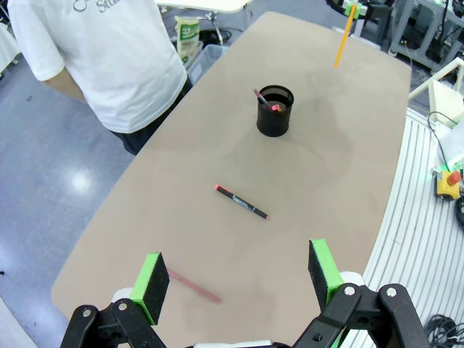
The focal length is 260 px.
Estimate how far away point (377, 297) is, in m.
0.09
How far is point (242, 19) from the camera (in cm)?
234.5
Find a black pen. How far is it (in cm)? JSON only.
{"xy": [226, 192], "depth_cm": 57.9}
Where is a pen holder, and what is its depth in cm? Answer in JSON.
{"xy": [272, 122], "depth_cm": 59.6}
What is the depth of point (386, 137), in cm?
63.1
